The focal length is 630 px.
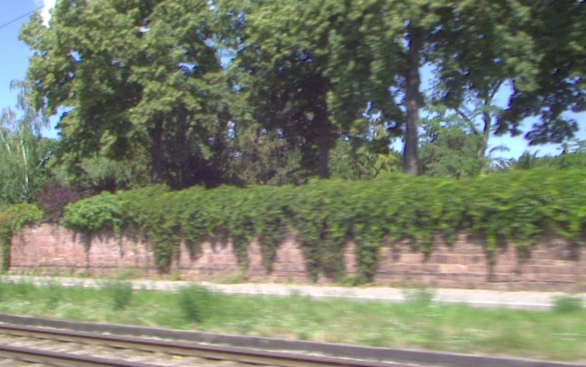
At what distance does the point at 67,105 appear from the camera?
2444cm

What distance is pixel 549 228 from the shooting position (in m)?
14.5

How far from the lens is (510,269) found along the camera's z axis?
1485 cm

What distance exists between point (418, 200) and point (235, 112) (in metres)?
13.2

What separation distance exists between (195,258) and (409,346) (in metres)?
13.1

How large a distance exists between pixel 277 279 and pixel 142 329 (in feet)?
27.6

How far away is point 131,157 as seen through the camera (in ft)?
98.3

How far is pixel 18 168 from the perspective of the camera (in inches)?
1835

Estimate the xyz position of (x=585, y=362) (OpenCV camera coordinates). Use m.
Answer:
(3.26, 1.92, 6.88)

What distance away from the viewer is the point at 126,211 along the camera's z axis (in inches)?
841

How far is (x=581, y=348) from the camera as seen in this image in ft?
24.0

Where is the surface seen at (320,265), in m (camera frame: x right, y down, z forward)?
(0.77, 2.24, 17.71)

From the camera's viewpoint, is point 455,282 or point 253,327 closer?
point 253,327

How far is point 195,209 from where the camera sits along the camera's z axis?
19772 mm

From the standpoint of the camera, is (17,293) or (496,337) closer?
(496,337)

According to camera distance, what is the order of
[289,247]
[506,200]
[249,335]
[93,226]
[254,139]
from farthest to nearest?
[254,139] → [93,226] → [289,247] → [506,200] → [249,335]

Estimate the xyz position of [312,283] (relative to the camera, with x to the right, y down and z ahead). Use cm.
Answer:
(55, 271, 1754)

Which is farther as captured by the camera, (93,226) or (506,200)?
(93,226)

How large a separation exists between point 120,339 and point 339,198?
9.00 m

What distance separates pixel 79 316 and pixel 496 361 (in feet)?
25.2

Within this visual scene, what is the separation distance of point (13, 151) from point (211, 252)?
3601cm

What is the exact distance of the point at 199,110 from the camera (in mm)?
23669

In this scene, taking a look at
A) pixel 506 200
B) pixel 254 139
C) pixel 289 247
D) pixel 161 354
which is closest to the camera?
pixel 161 354
